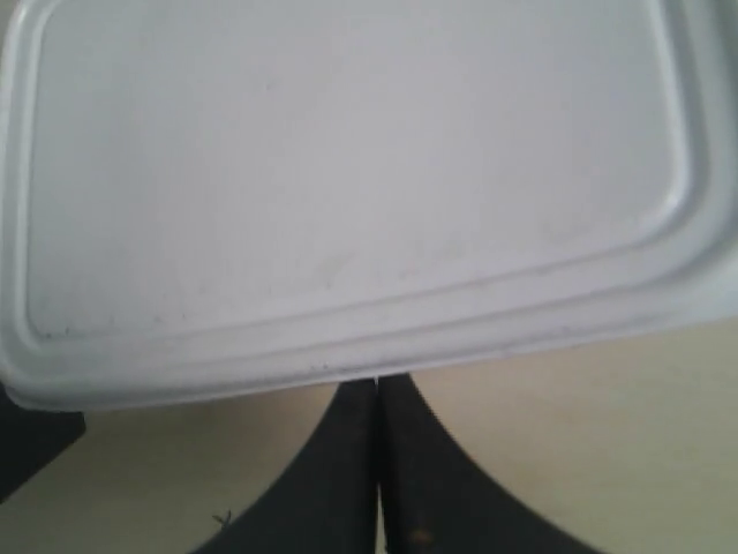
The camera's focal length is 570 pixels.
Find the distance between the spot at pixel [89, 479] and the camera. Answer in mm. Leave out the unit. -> 215
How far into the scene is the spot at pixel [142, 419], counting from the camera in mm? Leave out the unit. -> 211
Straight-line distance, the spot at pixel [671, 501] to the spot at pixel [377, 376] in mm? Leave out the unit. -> 86
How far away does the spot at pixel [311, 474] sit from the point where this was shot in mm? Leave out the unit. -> 78
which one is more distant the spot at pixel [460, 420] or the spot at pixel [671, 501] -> spot at pixel [460, 420]
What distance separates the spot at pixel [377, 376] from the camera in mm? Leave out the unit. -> 113
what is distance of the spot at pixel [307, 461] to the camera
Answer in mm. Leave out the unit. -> 83
